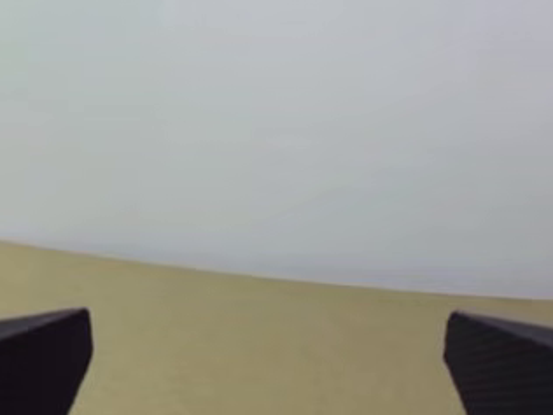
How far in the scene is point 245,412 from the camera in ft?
1.17

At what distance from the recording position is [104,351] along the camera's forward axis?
397 mm

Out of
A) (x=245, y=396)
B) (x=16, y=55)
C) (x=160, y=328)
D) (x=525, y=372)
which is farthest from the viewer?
(x=16, y=55)

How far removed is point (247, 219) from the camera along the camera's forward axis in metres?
0.58

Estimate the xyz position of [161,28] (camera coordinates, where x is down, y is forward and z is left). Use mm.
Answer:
(-159, 517, 102)

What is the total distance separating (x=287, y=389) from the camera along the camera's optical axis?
15.42 inches

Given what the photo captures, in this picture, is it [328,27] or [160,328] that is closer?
[160,328]

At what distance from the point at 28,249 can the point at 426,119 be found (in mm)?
403

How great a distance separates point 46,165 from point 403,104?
34.3 cm

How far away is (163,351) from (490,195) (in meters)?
0.37

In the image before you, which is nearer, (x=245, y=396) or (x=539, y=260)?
(x=245, y=396)

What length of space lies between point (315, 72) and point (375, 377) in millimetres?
279

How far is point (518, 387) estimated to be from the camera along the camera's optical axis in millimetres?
83

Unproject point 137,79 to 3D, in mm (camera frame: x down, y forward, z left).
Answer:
(-114, 528, 125)

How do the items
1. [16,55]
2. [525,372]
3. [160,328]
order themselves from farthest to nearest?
[16,55], [160,328], [525,372]

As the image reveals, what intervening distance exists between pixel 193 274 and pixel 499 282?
1.073ft

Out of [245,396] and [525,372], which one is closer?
[525,372]

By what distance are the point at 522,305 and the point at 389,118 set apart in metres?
0.25

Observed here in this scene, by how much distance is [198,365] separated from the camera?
0.40m

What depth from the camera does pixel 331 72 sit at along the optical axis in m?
0.55

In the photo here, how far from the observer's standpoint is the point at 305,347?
45.5 cm

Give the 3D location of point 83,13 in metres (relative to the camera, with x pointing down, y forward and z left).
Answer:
(-0.173, 0.504, 0.173)

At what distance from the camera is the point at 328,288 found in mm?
578
